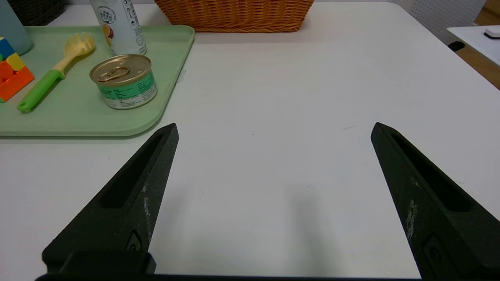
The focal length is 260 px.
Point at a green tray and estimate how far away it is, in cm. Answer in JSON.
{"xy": [72, 113], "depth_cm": 27.6}
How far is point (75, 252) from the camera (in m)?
0.061
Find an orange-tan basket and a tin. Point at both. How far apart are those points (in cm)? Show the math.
Orange-tan basket: at (212, 16), depth ≈ 41.6 cm
Tin: at (122, 77), depth ≈ 26.8 cm
Gap across the image ≈ 15.7 cm
Depth gap = 41.6 − 26.8 = 14.8 cm
Distance = √(gap across the image² + depth gap²) = √(15.7² + 14.8²) = 21.6 cm
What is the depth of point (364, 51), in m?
0.387
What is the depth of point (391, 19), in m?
0.478
